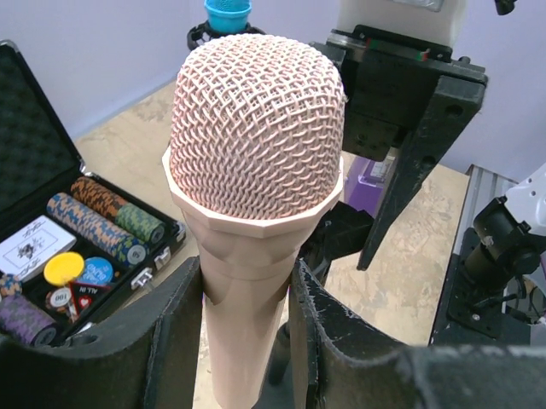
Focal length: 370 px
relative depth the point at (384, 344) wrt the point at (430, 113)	-112 mm
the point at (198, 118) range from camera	81 mm
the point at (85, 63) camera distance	685 mm
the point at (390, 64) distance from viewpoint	184 mm
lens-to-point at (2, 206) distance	512 mm
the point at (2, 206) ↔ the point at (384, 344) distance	602 mm
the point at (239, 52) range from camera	84 mm
